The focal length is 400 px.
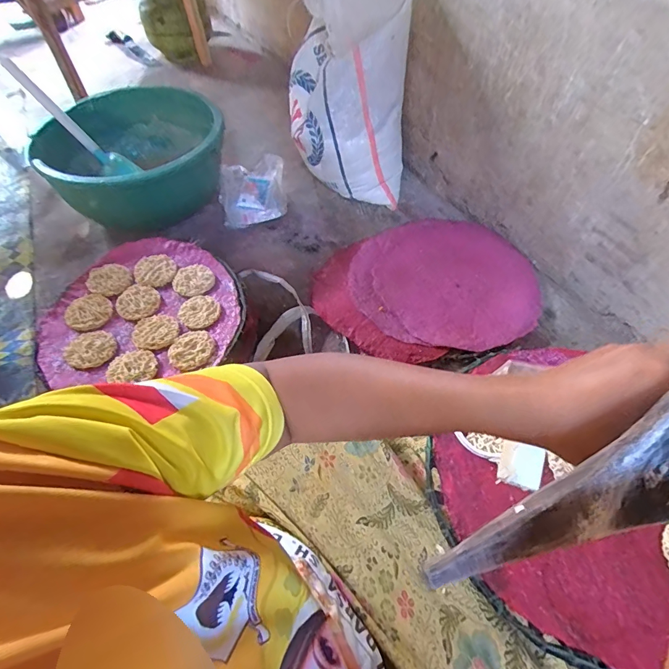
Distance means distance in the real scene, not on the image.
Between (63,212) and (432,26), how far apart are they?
3.300 feet

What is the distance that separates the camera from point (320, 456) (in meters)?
0.530

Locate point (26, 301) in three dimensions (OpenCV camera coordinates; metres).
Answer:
(-0.698, -0.075, 0.915)

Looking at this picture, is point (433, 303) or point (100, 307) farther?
point (433, 303)

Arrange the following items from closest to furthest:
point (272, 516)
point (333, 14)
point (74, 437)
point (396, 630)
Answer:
point (74, 437)
point (396, 630)
point (272, 516)
point (333, 14)

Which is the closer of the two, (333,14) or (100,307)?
(100,307)

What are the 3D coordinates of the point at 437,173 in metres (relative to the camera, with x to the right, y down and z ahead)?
(0.271, -0.426, 1.069)

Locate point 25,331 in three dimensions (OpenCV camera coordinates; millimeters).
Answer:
(-662, -7, 864)

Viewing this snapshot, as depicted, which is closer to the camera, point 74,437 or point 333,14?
point 74,437

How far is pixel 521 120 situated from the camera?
2.636ft

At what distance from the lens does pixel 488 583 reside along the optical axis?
400 millimetres

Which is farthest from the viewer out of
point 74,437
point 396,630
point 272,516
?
point 272,516

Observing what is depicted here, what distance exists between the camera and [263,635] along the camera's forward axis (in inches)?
9.84

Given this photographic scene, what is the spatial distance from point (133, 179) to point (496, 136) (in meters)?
0.794

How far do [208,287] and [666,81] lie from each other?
79.1cm

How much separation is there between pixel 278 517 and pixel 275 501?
21 millimetres

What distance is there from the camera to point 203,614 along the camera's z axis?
0.222 m

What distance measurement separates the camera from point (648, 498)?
196mm

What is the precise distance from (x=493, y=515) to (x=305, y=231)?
0.804 m

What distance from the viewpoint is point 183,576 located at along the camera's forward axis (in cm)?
21.1

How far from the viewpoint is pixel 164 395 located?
10.43 inches

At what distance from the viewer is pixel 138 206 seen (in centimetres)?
101.8

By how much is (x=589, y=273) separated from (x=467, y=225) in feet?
0.985
